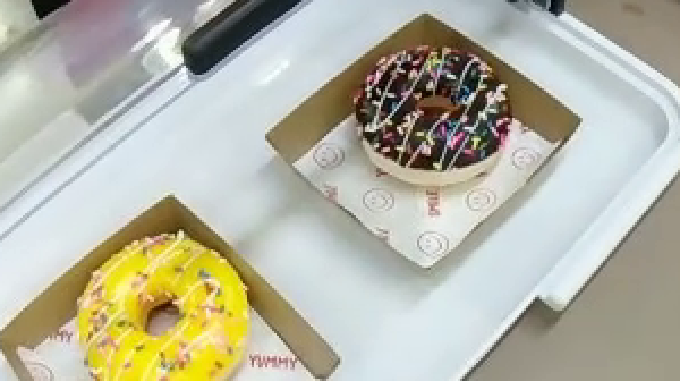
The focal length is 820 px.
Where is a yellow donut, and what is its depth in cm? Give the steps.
Pixel: (157, 370)
Edge pixels: (91, 371), (236, 274)
Size in pixels = √((236 − 91)² + (371 − 274)²) = 174 px
Physical size ≈ 9.2 cm
Depth = focal length × physical size ÷ size in pixels = 820 × 9.2 ÷ 174 = 43.4 cm
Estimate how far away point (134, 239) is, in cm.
44.6
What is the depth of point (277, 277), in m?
0.46
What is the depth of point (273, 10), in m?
0.30
